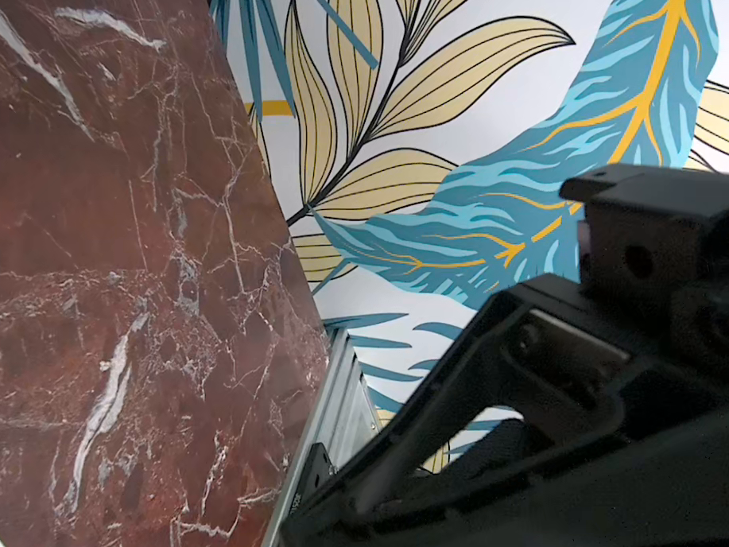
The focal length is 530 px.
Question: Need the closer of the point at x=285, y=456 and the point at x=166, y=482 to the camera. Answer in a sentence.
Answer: Of the point at x=285, y=456 and the point at x=166, y=482, nearest the camera position is the point at x=166, y=482.

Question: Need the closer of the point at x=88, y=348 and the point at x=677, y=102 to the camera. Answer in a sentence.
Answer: Of the point at x=88, y=348 and the point at x=677, y=102, nearest the camera position is the point at x=88, y=348.

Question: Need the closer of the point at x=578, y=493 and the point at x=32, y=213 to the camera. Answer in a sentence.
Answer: Of the point at x=578, y=493 and the point at x=32, y=213, nearest the camera position is the point at x=578, y=493.

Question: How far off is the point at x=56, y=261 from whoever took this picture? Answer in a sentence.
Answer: The z-distance from the camera to the point at x=56, y=261 is 28.1 centimetres.

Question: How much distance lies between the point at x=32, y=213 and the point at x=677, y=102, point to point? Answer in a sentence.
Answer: The distance separating the point at x=32, y=213 and the point at x=677, y=102 is roughly 60.3 centimetres.

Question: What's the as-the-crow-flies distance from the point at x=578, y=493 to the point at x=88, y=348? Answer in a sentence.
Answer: The distance separating the point at x=578, y=493 and the point at x=88, y=348 is roughly 27.8 centimetres.

